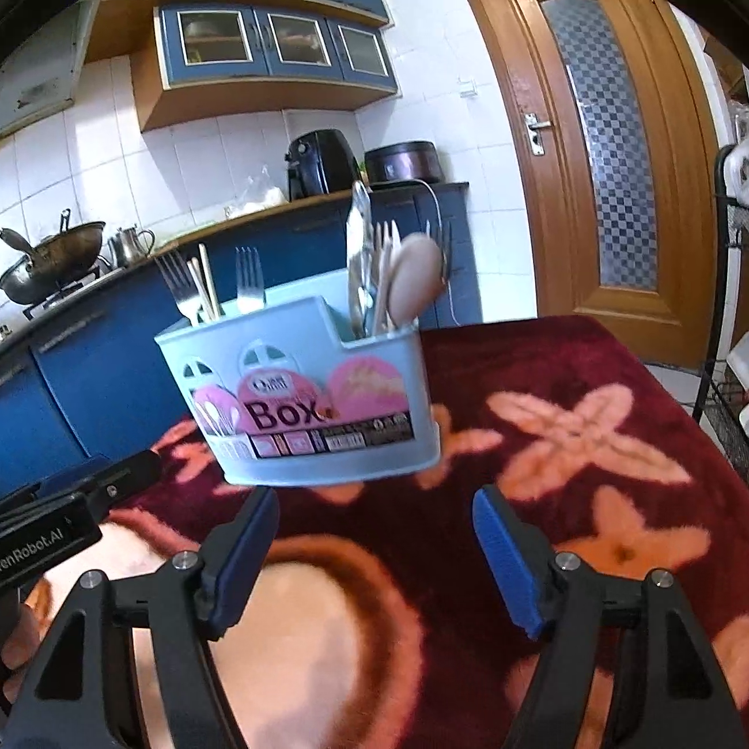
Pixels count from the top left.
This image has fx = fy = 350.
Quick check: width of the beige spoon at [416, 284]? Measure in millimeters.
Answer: Approximately 27 millimeters.
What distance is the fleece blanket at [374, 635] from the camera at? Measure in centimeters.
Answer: 14.5 centimeters from the camera.
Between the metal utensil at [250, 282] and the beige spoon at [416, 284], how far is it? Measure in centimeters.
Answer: Best guess: 14.8 centimeters.
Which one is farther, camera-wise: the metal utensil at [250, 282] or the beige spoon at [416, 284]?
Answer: The metal utensil is further.
